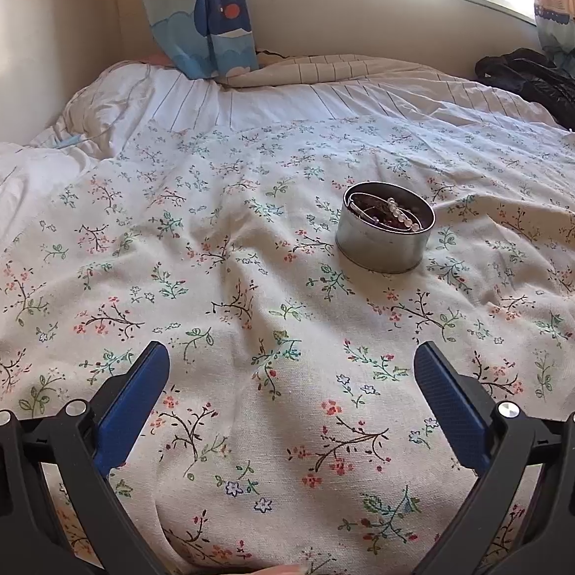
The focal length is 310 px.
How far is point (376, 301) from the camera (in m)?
0.25
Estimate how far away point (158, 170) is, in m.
0.49
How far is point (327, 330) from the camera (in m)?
0.24
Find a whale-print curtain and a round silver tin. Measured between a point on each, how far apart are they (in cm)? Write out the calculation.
Whale-print curtain: at (201, 7), depth: about 68.0 cm
Round silver tin: at (384, 234), depth: about 26.5 cm
Difference in the image plane: about 84.7 cm
Depth difference = 68.0 - 26.5 = 41.5 cm
Distance = sqrt(difference in the image plane^2 + depth difference^2) = sqrt(84.7^2 + 41.5^2) = 94.3 cm
